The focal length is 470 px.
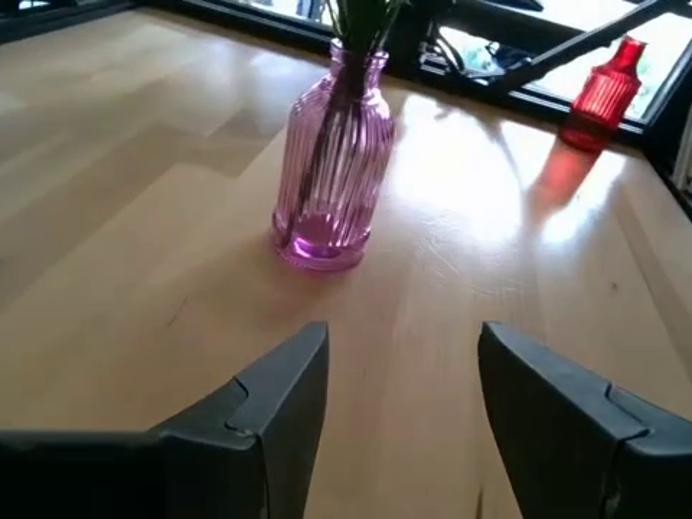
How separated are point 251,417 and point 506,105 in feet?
2.239

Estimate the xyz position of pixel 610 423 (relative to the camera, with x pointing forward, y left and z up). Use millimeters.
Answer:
(62, -36, -22)

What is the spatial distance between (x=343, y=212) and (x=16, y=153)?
241 mm

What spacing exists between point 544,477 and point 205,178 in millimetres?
333

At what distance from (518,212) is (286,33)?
43.3 centimetres

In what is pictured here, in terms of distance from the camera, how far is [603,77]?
551 mm

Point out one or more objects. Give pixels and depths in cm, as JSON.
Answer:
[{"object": "pink ribbed vase", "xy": [333, 159], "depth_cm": 26.4}]

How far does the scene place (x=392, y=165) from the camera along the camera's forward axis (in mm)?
447

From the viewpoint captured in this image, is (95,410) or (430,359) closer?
(95,410)

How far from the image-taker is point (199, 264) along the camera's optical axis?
0.284 meters

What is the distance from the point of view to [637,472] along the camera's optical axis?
2.03 inches

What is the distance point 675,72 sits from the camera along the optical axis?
1.892 feet

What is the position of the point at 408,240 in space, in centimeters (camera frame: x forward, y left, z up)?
(35.6, -4.8, 1.5)

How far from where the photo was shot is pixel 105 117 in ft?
1.307

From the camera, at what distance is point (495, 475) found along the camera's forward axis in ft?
0.716

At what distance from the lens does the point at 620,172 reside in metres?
0.580

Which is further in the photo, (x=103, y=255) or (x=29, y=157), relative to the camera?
(x=29, y=157)

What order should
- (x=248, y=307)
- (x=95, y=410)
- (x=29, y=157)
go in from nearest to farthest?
(x=95, y=410)
(x=248, y=307)
(x=29, y=157)
